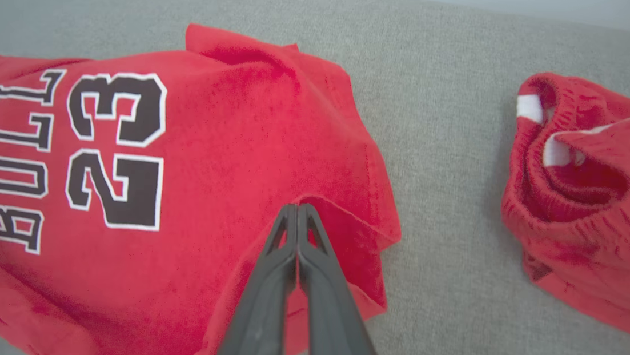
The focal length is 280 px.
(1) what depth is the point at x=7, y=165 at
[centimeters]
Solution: 17.4 centimeters
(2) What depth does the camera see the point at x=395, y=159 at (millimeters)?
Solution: 179 millimeters
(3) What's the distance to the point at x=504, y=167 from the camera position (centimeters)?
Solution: 17.4 centimeters
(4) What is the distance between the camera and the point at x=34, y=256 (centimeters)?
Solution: 16.2 centimeters
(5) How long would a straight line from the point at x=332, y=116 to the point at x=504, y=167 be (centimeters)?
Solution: 11.2 centimeters
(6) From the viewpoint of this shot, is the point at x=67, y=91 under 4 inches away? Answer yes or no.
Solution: No
